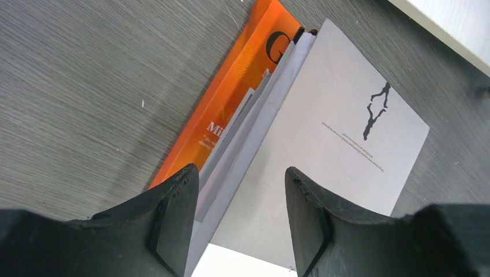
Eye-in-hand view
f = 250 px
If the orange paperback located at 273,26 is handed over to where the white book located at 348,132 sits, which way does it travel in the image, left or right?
right
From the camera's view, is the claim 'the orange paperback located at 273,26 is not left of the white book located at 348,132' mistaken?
yes
